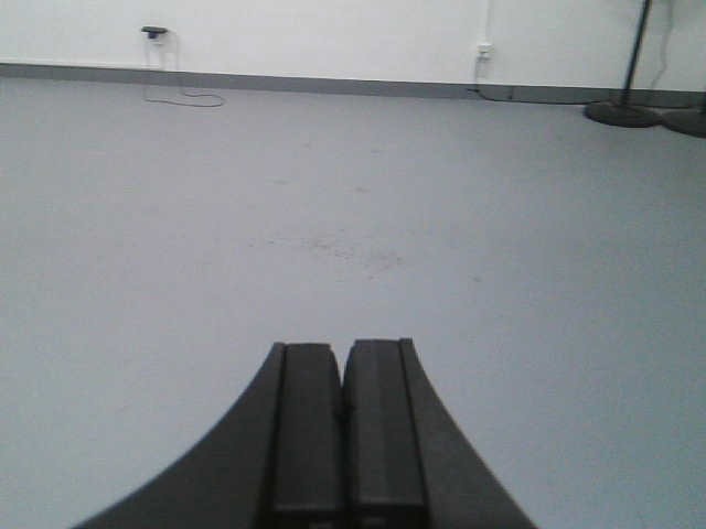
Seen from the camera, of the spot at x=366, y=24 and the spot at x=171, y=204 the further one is the spot at x=366, y=24.
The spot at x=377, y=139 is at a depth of two hundred seventy-six centimetres.
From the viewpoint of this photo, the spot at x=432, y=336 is one hundred forty-five centimetres away.
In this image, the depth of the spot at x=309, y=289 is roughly one hundred sixty-three centimetres.
